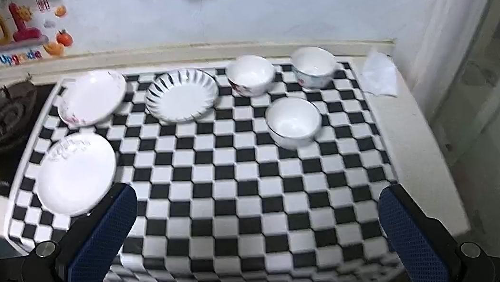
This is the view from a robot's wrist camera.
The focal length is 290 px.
> is the white bowl at (294, 120) over 5 cm wide
Yes
> Which sits in front relative to the camera, the white bowl at (294, 120) or the checkered cloth?
The checkered cloth
> Find the depth of the plain white plate at (77, 170). (in cm)
54.7 cm
